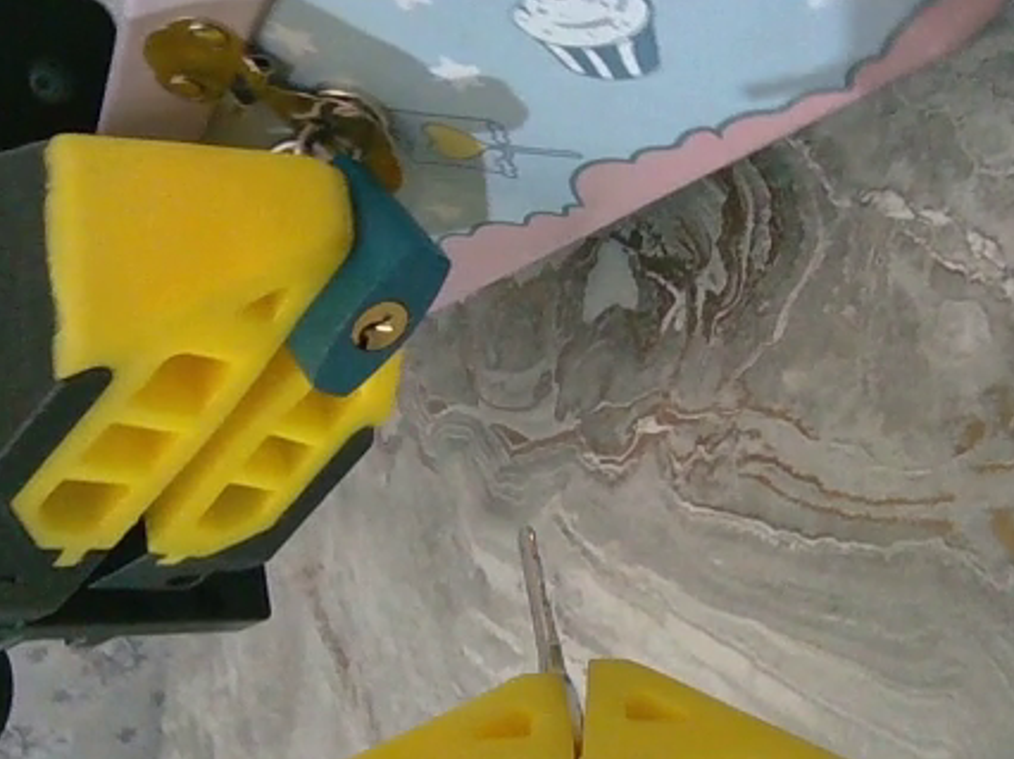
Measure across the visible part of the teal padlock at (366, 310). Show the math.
Real size ≈ 2.8 cm
Opposite edges: (345, 394), (395, 200)
Apparent size = √((395 − 345)² + (394 − 200)²) = 200 px
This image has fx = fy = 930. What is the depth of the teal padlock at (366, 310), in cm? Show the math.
Distance = focal length × real size / apparent size = 930 × 2.8 / 200 = 13.0 cm
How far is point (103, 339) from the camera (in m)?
0.110
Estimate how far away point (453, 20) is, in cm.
11.4
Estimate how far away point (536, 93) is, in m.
0.120
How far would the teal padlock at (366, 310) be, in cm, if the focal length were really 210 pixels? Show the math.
Distance = focal length × real size / apparent size = 210 × 2.8 / 200 = 2.9 cm
